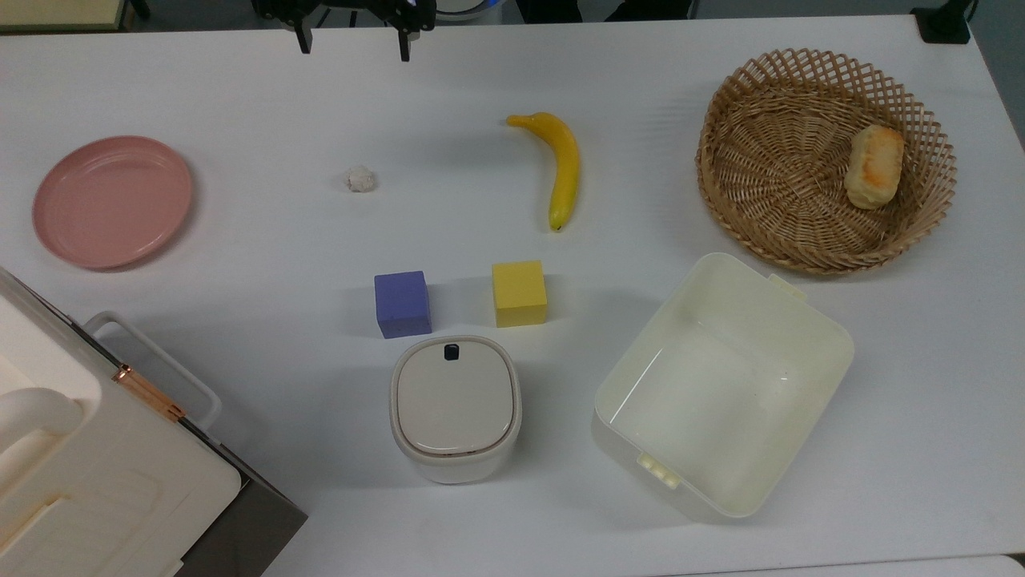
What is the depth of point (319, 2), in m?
0.600
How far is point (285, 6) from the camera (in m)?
0.625
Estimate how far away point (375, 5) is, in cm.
60.1
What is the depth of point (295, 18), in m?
0.625
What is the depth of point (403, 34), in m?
0.640
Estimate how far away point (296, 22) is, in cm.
62.9
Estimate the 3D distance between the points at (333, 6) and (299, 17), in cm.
3.5
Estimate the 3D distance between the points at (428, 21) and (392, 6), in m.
0.032
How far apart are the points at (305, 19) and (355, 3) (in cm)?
6.6
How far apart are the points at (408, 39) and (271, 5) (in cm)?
12.0
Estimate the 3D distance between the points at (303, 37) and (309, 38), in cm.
1.9
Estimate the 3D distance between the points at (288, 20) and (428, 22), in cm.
12.3
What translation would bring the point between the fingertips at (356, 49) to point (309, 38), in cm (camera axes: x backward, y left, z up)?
0.8, 4.2, 0.7
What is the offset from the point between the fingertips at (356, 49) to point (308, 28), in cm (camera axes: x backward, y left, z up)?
1.4, 4.1, 1.5
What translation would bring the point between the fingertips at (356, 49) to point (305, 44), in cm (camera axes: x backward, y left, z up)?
1.8, 4.3, -0.1
